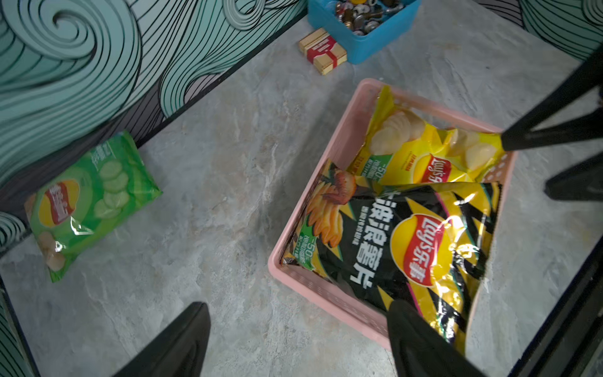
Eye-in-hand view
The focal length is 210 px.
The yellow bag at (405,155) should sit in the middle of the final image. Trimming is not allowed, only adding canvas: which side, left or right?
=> right
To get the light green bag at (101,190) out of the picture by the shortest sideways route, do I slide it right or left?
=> left
